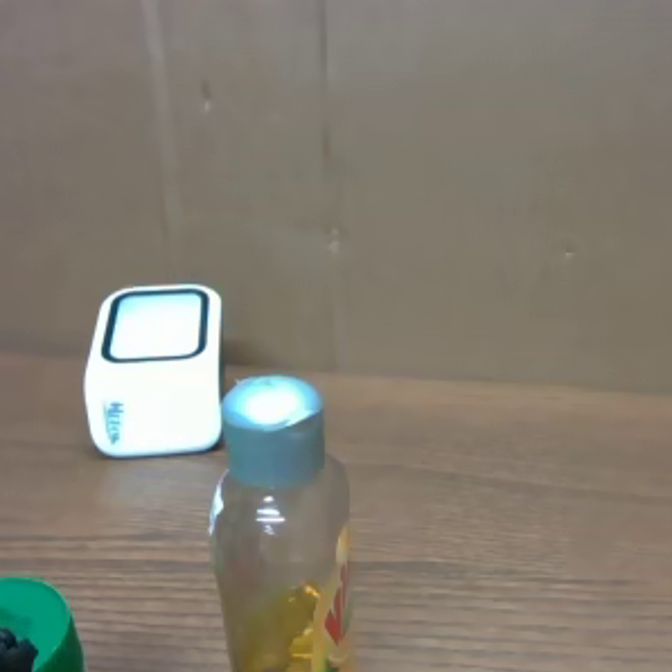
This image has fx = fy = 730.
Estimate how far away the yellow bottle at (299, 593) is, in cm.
23.8
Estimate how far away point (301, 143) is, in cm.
58.2
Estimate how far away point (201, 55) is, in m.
0.567
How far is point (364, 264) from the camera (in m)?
0.614
